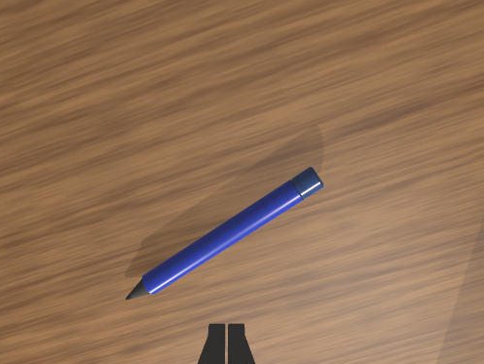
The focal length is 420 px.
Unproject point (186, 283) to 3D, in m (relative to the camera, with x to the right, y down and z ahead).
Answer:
(-0.036, 0.066, 0.273)

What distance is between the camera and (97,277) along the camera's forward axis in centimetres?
27.0

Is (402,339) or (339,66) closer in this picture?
(339,66)

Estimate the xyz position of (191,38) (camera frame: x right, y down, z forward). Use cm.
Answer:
(-2.7, -7.5, 22.0)

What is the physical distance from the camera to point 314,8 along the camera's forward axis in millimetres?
216

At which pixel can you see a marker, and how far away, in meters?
(229, 232), 0.246 meters

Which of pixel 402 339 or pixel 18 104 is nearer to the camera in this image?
pixel 18 104

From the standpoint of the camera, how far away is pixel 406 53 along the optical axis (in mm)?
225

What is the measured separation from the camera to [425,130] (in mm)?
240

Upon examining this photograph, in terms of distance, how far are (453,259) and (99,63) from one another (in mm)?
246

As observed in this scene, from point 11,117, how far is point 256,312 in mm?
192

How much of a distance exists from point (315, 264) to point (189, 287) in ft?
0.273

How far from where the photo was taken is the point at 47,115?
233 mm

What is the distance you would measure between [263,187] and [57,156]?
0.121m

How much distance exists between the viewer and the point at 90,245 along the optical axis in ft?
0.860

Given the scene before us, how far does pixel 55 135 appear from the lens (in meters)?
0.237

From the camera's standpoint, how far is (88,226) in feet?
0.844
